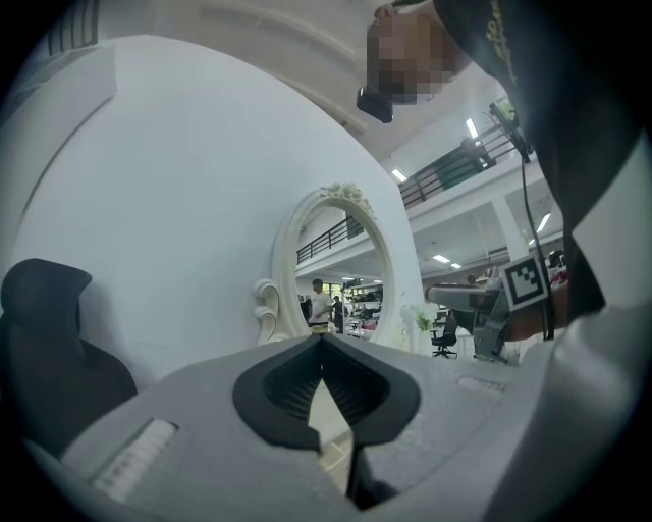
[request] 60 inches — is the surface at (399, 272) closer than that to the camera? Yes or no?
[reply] Yes
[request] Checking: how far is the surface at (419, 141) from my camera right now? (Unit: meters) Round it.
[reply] 2.45 meters
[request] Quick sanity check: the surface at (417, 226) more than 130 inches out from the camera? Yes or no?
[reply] No
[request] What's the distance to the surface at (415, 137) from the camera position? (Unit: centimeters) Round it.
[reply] 243 centimeters
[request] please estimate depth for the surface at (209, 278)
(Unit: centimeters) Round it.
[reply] 29 centimeters
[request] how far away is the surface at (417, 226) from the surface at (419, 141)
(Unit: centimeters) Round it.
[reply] 212 centimeters
